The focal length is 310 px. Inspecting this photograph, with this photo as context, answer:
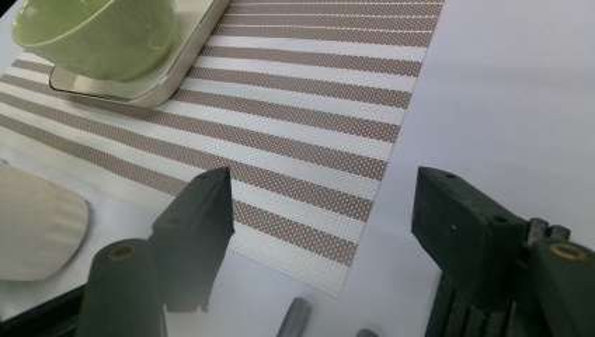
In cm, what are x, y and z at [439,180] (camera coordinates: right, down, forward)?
(4.0, 0.4, 8.5)

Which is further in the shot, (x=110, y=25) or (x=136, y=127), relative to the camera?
(x=136, y=127)

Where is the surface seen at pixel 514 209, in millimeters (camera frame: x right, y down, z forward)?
(94, 18, 131)

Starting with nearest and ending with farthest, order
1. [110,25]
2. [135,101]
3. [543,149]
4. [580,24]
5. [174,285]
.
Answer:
[174,285] < [543,149] < [580,24] < [110,25] < [135,101]

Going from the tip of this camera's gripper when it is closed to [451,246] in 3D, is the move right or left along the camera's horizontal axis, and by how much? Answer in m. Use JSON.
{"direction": "right", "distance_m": 0.032}

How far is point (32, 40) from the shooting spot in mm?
227

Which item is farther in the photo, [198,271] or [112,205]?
[112,205]

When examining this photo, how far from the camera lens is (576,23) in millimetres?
159

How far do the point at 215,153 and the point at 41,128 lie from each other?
0.663 ft

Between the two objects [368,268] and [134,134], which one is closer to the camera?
[368,268]

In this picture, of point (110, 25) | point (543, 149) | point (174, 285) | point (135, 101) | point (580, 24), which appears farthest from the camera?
point (135, 101)

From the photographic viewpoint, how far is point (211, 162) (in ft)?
0.646

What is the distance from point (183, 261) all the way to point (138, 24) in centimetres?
20.8

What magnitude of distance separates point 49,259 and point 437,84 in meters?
0.249

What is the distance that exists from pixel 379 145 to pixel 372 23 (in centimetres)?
9.5

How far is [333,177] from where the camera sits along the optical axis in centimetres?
16.5

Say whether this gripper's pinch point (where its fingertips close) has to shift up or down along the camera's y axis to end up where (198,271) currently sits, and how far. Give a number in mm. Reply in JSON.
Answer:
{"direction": "down", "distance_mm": 18}

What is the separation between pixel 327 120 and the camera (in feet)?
0.599

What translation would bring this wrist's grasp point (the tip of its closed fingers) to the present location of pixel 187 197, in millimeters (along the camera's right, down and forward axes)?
(-38, 1, -32)

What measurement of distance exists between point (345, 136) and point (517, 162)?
3.24 inches

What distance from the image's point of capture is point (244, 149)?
0.632 feet

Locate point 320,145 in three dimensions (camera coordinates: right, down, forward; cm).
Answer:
(1.4, -1.3, 17.6)

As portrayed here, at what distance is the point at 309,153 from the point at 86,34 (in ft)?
0.534

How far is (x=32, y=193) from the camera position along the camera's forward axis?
173mm

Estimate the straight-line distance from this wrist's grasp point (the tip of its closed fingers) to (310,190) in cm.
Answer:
5.4

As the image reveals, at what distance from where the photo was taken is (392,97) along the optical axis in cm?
17.5

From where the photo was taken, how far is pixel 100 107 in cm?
26.4
